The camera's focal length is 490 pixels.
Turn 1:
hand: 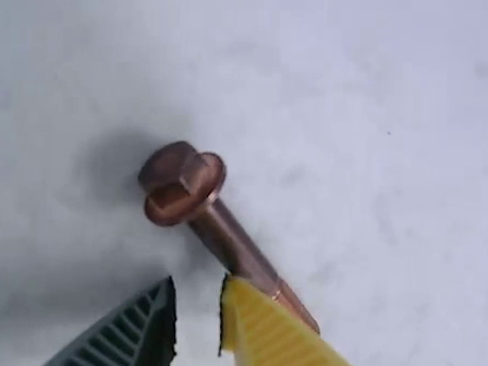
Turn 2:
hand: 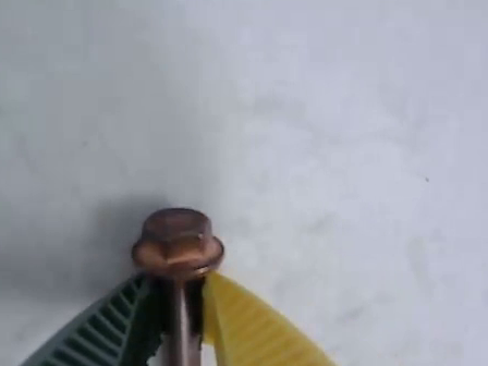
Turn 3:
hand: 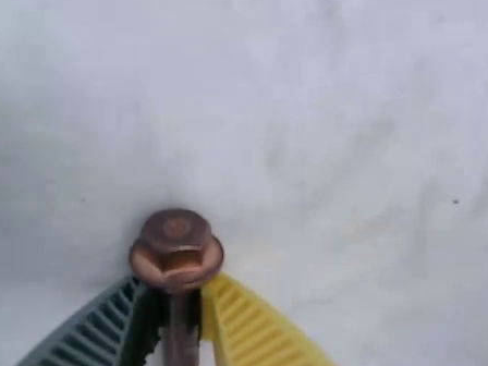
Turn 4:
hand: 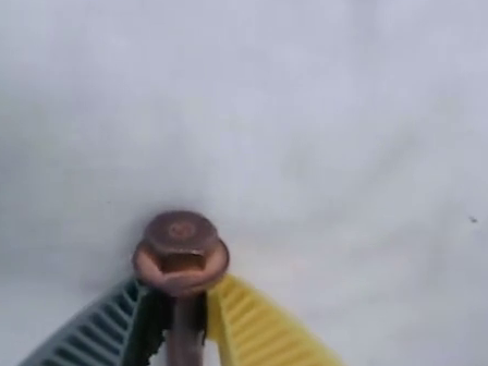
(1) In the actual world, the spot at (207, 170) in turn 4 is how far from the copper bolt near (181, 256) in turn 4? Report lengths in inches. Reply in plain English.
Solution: A string stretched from the spot at (207, 170) in turn 4 to the copper bolt near (181, 256) in turn 4 would measure 0.8 in.
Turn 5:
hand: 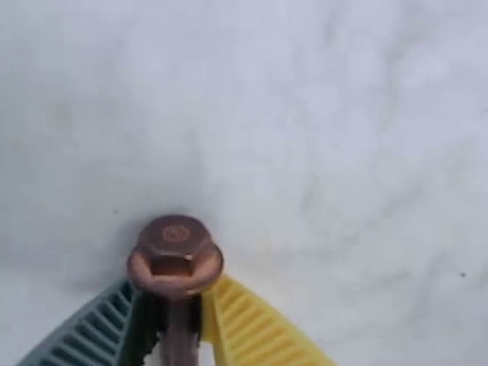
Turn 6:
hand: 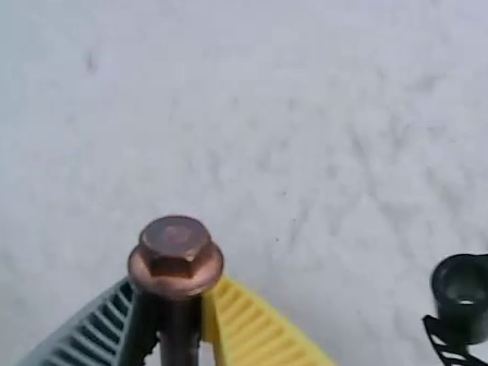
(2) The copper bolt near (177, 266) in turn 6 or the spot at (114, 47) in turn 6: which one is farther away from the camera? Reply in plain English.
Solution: Depth comparison of the copper bolt near (177, 266) in turn 6 and the spot at (114, 47) in turn 6: the farther is the spot at (114, 47) in turn 6.
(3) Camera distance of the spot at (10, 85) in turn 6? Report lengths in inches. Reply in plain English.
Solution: The z-distance from the camera to the spot at (10, 85) in turn 6 is 11.7 in.
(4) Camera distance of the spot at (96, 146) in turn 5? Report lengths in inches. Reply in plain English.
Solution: The distance from the camera to the spot at (96, 146) in turn 5 is 4.1 in.
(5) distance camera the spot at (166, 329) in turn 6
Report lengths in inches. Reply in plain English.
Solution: The distance between the lens and the spot at (166, 329) in turn 6 is 4.3 in.
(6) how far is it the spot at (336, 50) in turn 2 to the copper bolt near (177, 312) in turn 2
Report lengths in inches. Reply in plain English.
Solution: Straight-line distance, the spot at (336, 50) in turn 2 to the copper bolt near (177, 312) in turn 2: 3.2 in.
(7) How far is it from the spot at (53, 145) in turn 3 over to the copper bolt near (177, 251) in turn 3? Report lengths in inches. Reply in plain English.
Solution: The copper bolt near (177, 251) in turn 3 lies at a distance from the spot at (53, 145) in turn 3 of about 1.4 in.
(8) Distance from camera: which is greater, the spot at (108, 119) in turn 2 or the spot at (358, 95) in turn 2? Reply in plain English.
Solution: In terms of distance to the camera, between the spot at (108, 119) in turn 2 and the spot at (358, 95) in turn 2 the larger belongs to the spot at (358, 95) in turn 2.
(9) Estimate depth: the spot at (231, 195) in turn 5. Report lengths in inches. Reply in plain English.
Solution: The camera sees the spot at (231, 195) in turn 5 at a depth of 4.4 in.
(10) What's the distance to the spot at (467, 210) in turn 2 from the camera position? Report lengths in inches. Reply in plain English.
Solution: The z-distance from the camera to the spot at (467, 210) in turn 2 is 7.0 in.
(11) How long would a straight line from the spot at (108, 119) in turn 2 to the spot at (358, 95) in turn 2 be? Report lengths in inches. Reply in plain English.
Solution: Between the spot at (108, 119) in turn 2 and the spot at (358, 95) in turn 2, the distance is 2.9 in.
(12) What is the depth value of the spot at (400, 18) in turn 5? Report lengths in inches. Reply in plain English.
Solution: Seen from the camera, the spot at (400, 18) in turn 5 lies at a depth of 4.0 in.
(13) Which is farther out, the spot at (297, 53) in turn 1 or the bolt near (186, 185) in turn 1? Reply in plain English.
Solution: Ranking the spot at (297, 53) in turn 1 and the bolt near (186, 185) in turn 1 by depth, the farther comes out as the spot at (297, 53) in turn 1.
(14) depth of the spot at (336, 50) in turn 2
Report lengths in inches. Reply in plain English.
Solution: Measured from the camera, the spot at (336, 50) in turn 2 is 5.5 in away.
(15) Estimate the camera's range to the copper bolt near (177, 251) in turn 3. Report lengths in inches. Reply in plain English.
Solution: The range from the camera to the copper bolt near (177, 251) in turn 3 is 4.0 in.
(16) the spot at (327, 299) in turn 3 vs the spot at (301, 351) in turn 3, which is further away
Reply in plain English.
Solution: From the camera's viewpoint, the farther of the spot at (327, 299) in turn 3 and the spot at (301, 351) in turn 3 is the spot at (327, 299) in turn 3.
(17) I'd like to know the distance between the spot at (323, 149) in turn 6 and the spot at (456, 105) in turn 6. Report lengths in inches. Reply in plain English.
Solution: The Euclidean distance from the spot at (323, 149) in turn 6 to the spot at (456, 105) in turn 6 measures 3.4 in.
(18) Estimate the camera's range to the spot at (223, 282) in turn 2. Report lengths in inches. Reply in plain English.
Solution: In camera coordinates, the spot at (223, 282) in turn 2 has a depth of 4.6 in.
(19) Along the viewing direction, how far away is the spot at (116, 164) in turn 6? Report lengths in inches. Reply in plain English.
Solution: Looking through the camera, the spot at (116, 164) in turn 6 is about 11.1 in away.
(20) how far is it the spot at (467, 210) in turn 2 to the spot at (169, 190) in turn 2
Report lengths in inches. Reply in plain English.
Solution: Measured in 3D, the distance from the spot at (467, 210) in turn 2 to the spot at (169, 190) in turn 2 is 4.3 in.
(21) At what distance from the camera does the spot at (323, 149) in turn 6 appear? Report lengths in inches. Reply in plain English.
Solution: The spot at (323, 149) in turn 6 sits 11.6 in from the camera.
